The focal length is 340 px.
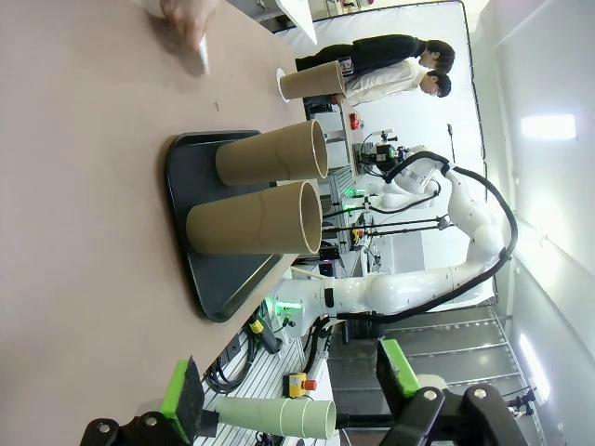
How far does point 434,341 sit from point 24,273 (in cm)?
460.1

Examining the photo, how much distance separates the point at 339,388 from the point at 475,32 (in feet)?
15.48

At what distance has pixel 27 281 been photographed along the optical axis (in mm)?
203

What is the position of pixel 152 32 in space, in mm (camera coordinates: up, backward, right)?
(252, -354, -178)

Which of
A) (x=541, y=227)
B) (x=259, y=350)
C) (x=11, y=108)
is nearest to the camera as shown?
(x=11, y=108)

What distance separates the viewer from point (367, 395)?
3040 millimetres

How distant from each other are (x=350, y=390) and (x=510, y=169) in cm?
347.3

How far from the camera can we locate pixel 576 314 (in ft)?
8.25

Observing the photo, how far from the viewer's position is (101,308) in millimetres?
278

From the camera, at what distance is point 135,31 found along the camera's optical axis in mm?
323

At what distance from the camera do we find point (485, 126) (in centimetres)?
386.8

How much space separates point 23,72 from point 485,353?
190.16 inches

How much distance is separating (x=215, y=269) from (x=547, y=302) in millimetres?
4162

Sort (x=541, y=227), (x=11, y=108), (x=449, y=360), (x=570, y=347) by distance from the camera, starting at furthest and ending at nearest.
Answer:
(x=449, y=360) → (x=541, y=227) → (x=570, y=347) → (x=11, y=108)

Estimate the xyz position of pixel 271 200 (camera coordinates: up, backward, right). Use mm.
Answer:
(34, -376, -22)

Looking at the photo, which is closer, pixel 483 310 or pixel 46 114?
pixel 46 114

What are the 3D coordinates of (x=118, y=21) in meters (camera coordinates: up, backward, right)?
(0.236, -0.295, -0.195)

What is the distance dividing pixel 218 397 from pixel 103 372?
482 mm

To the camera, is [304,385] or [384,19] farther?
[384,19]

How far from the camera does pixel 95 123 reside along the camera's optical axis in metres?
0.28

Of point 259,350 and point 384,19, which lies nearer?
point 259,350

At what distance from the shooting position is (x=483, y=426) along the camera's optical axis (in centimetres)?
7.8

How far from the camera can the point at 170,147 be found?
0.38 metres
